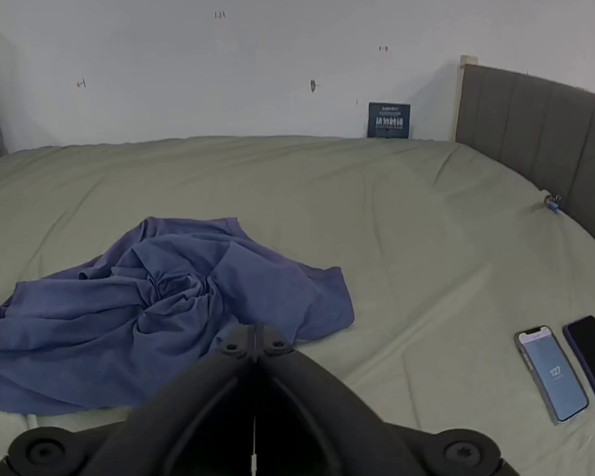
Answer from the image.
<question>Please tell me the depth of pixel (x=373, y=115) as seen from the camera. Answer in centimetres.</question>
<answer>112.4 cm</answer>
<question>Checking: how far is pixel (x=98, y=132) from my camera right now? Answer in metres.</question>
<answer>1.087 m</answer>
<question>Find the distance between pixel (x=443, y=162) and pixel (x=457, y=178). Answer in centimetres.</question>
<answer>11.6 cm</answer>
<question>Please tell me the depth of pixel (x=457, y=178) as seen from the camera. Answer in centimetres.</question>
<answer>72.4 cm</answer>
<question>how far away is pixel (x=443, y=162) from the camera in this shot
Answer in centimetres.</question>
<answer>82.0 cm</answer>
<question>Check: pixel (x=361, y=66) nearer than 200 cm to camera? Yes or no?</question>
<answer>yes</answer>
